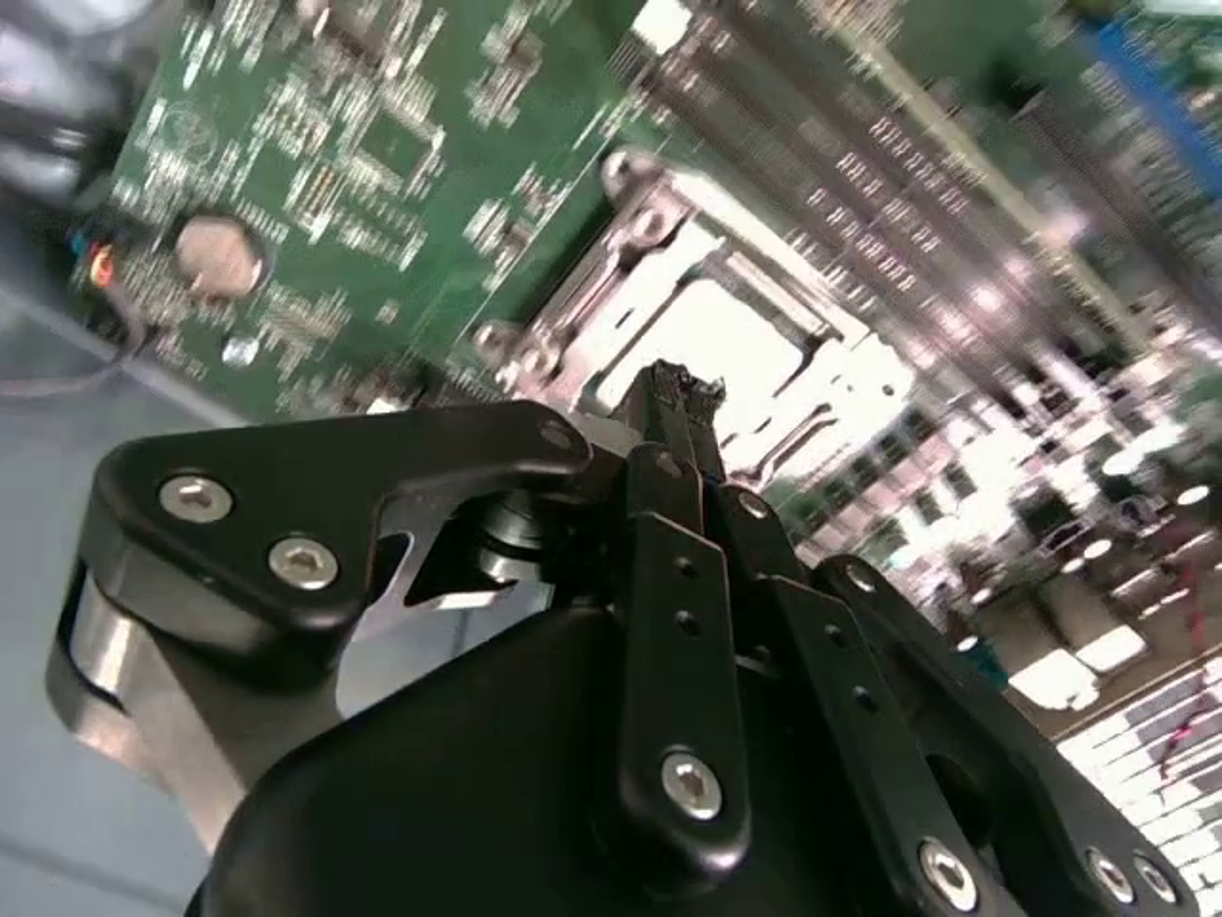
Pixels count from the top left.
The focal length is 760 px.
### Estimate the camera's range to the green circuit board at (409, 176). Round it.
18 centimeters.

